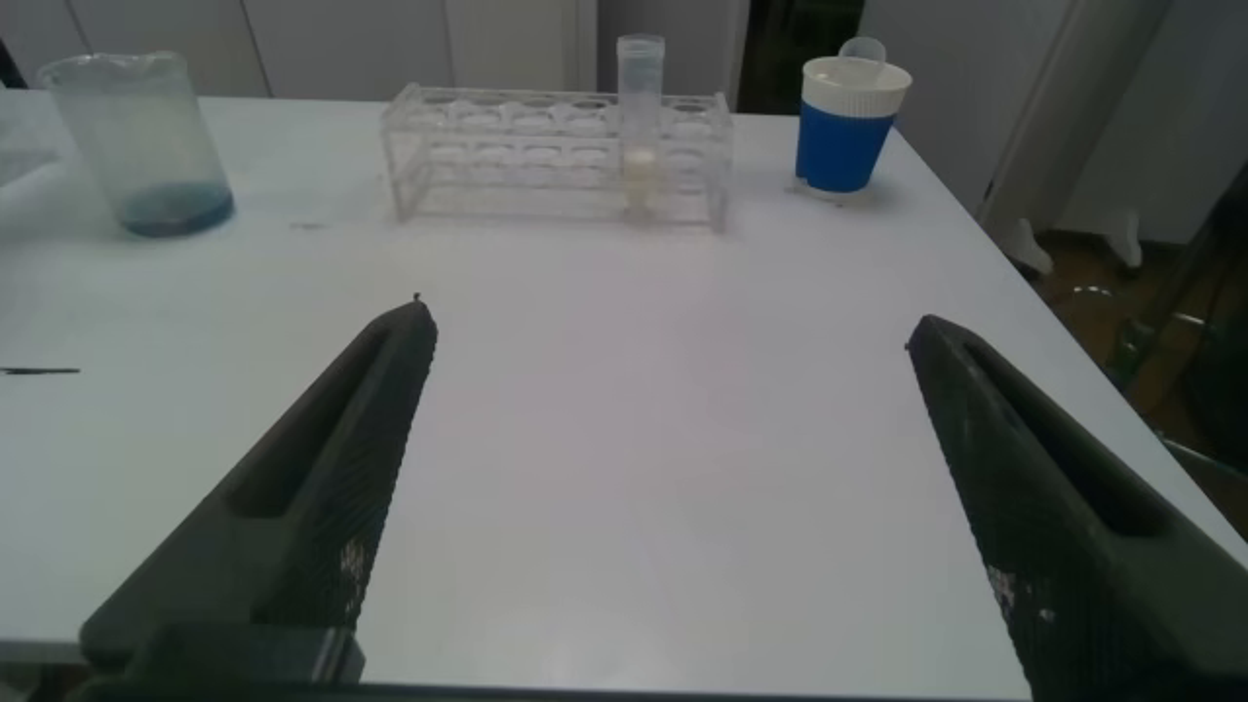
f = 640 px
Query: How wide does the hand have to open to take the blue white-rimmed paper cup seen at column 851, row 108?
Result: about 63 mm
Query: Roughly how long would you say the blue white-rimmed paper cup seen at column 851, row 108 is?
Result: about 96 mm
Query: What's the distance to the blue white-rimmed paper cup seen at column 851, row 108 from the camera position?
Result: about 451 mm
